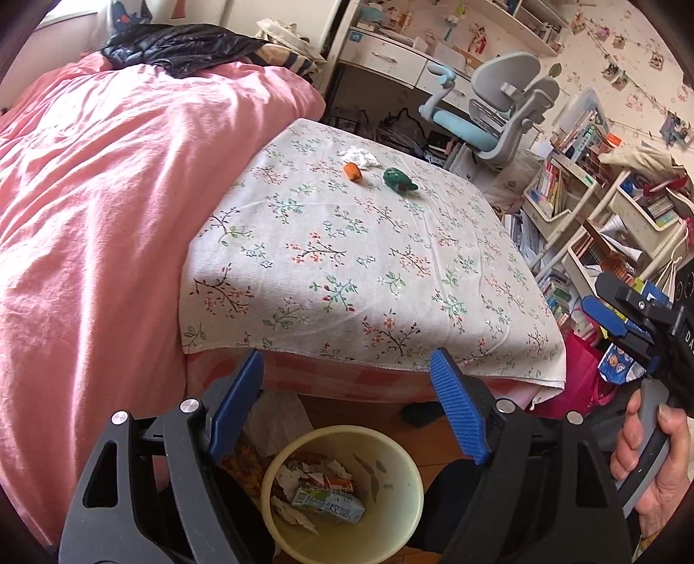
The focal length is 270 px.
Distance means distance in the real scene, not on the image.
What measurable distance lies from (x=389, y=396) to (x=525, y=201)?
1.077 m

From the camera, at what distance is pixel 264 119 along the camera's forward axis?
400 mm

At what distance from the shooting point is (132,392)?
0.433 feet

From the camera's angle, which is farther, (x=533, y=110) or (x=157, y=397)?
(x=533, y=110)

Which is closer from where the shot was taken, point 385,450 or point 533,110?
point 385,450

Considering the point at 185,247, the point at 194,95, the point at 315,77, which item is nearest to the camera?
the point at 185,247

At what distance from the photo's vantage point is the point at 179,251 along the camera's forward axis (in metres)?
0.201

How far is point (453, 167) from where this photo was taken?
1.404 m

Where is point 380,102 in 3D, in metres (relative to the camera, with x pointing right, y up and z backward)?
(0.240, 1.236, -1.530)

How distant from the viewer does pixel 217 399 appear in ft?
0.243

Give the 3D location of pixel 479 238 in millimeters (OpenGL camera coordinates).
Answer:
(233, 76, -419)

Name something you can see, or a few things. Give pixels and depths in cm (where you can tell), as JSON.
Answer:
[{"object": "blue desk chair", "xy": [490, 113], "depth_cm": 75.9}, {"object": "pink bed quilt", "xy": [109, 217]}, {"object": "small carton", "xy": [328, 503], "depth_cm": 34.0}, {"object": "white crumpled tissue", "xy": [359, 156], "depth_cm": 45.1}, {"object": "pale yellow waste bin", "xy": [391, 443], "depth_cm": 31.2}, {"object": "pink bag", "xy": [581, 382]}]

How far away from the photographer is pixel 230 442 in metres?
0.069

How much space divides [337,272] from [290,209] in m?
0.100

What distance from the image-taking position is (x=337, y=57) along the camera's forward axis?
92.5 cm

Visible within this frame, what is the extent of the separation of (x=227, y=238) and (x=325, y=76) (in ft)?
3.969

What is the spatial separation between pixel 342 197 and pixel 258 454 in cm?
49.3

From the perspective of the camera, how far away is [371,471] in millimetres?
373
